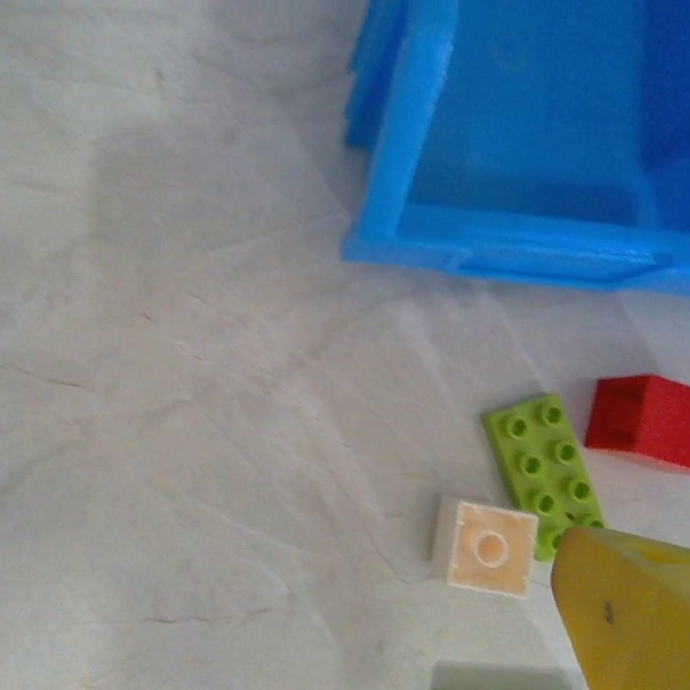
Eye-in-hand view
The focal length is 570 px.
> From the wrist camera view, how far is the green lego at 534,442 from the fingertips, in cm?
17.8cm
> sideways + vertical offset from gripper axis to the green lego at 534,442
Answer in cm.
right by 11.1cm, down by 6.5cm
